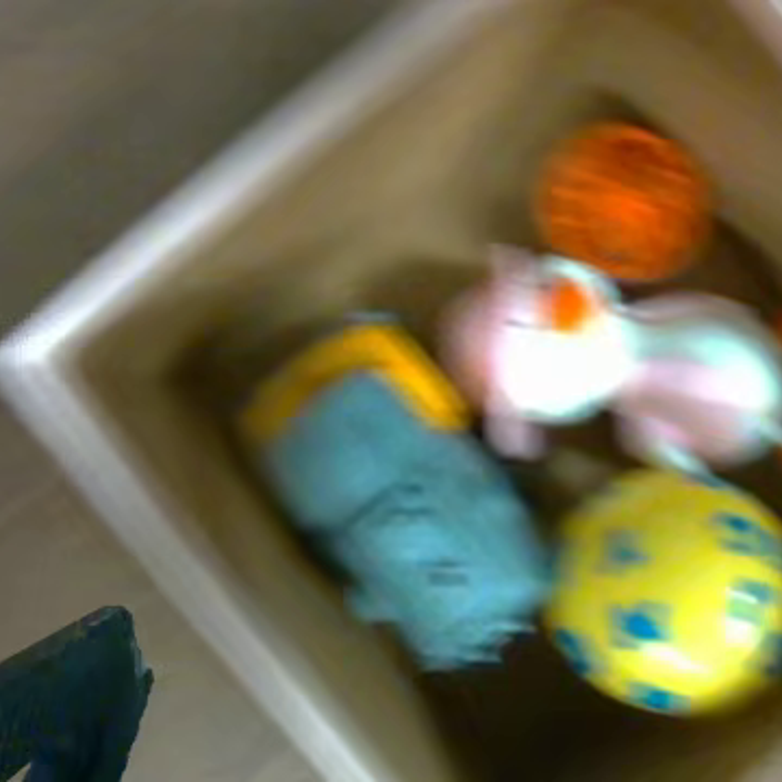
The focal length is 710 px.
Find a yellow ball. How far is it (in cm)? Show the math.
Pixel: (678, 609)
Edge pixels: (650, 709), (706, 486)
Size in the image = √((706 − 650)² + (709 − 486)²) = 230 px
Actual size ≈ 5.9 cm
Depth = focal length × actual size / size in the image = 710 × 5.9 / 230 = 18.2 cm
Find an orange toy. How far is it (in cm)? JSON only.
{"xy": [624, 198], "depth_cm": 22.3}
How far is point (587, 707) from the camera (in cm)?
24.7
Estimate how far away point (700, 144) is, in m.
0.218
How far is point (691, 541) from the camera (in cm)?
18.0
